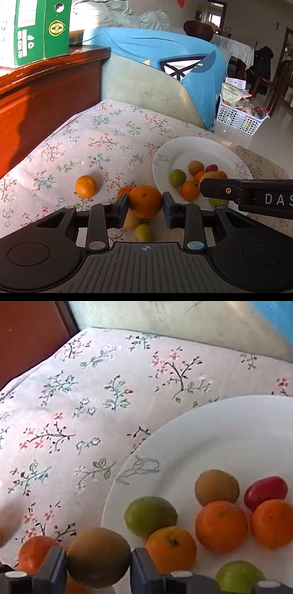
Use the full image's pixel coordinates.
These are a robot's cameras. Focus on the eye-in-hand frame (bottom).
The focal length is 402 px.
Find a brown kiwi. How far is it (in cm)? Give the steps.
Position in the image: (99, 556)
Endpoints: (94, 527), (103, 587)
Size in the image = √((103 - 94)² + (587 - 527)²) = 61 px
Physical size ≈ 2.3 cm
Distance from the camera = focal length × physical size / size in the image = 402 × 2.3 / 61 = 15.2 cm
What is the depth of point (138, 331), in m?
0.460
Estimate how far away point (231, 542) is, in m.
0.225
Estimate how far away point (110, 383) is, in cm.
41.3
